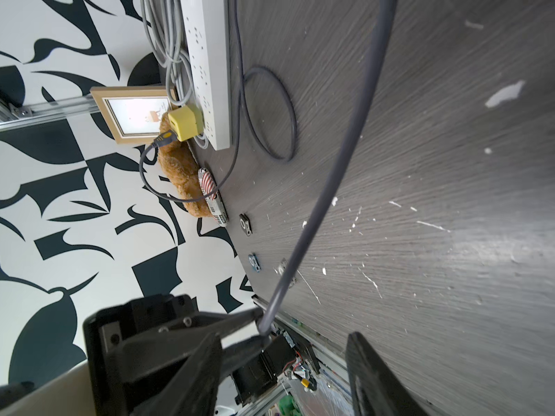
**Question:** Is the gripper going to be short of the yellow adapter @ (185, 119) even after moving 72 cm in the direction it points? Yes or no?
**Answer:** no

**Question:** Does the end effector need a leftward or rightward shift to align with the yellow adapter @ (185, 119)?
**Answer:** Should be left.

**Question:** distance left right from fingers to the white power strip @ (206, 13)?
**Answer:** Maybe 8.7 cm to the left.

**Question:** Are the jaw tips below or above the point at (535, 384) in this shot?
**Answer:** In the shot, the jaw tips are above the point at (535, 384).

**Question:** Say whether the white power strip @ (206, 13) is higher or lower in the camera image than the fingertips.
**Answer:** The white power strip @ (206, 13) is higher in the camera image.

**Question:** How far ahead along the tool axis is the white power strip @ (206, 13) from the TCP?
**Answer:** The white power strip @ (206, 13) is 24.0 cm ahead.

